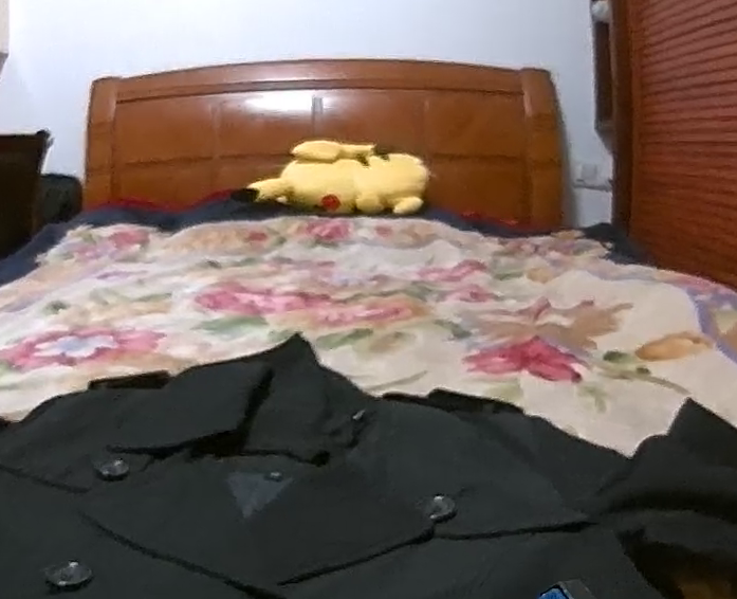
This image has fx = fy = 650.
Work out how far the spot at (41, 125) is from the camera's viewpoint. (Unit: m) 1.99 m.
Say which is more distant from the camera: the spot at (278, 188) or the spot at (722, 57). The spot at (278, 188) sits farther back.
As seen in the photo, which lies farther from the camera: the spot at (696, 0) or the spot at (295, 203)? The spot at (295, 203).
From where this photo was taken, how far away is the spot at (161, 186)? (Unit: m) Depth: 1.91 m.
What is the direct line distance between the spot at (722, 57) and the spot at (161, 186)? (Unit: m) Estimated: 1.57 m.
What is the depth value of the spot at (328, 289)? (Unit: m) Its depth is about 1.13 m.
